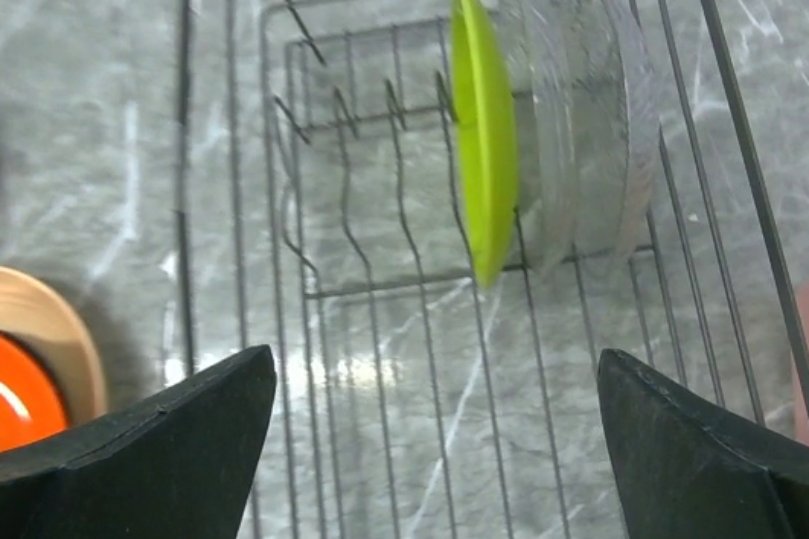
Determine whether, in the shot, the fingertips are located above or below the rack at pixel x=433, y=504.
above

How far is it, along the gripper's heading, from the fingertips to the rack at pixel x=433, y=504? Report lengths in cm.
roughly 4.5 cm

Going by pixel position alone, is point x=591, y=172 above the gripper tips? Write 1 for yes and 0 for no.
1

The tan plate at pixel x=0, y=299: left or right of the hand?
left

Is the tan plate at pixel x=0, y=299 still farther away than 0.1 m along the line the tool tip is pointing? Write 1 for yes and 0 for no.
1

